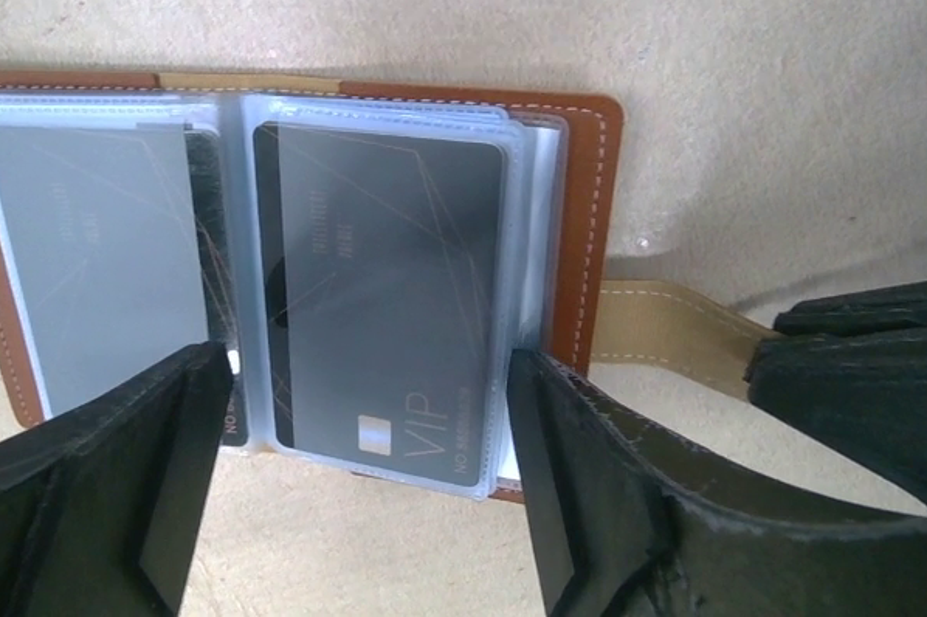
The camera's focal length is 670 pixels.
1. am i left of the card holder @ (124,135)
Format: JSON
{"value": false}
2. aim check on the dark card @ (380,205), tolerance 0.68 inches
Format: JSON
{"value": false}
